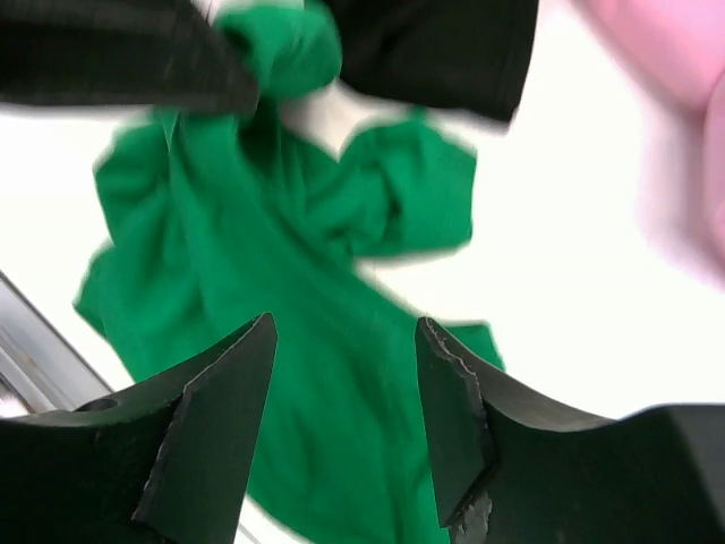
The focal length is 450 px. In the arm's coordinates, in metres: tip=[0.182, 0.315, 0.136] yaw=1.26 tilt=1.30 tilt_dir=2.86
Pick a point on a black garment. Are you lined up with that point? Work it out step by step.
Black garment: at (434, 53)
Spot straight below the gripper: (366, 376)
Offset right in the image ≈ 0.048 m
Offset up in the image ≈ 0.246 m
Image right, in the arm's axes = (cos(yaw), sin(yaw)) = (cos(1.26), sin(1.26)) = (0.306, 0.952)
Image up, in the arm's axes = (-sin(yaw), cos(yaw)) = (-0.952, 0.306)
Move = offset right × image right + offset up × image up = 0.048 × (0.306, 0.952) + 0.246 × (-0.952, 0.306) = (-0.220, 0.121) m
Goal = tip + move = (0.182, 0.315) + (-0.220, 0.121) = (-0.038, 0.436) m
Length of the move = √((-0.220)² + 0.121²) = 0.251 m
Lined up (within 0.02 m)? 0.251 ≥ 0.02, so no
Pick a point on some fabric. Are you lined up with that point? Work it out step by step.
Fabric: at (333, 459)
Spot straight below the gripper: (366, 376)
Offset right in the image ≈ -0.018 m
Offset up in the image ≈ -0.040 m
Image right, in the arm's axes = (cos(yaw), sin(yaw)) = (cos(1.26), sin(1.26)) = (0.306, 0.952)
Image up, in the arm's axes = (-sin(yaw), cos(yaw)) = (-0.952, 0.306)
Move = offset right × image right + offset up × image up = -0.018 × (0.306, 0.952) + (-0.040) × (-0.952, 0.306) = (0.033, -0.029) m
Goal = tip + move = (0.182, 0.315) + (0.033, -0.029) = (0.215, 0.286) m
Length of the move = √(0.033² + (-0.029)²) = 0.044 m
Lined up (within 0.02 m)? 0.044 ≥ 0.02, so no
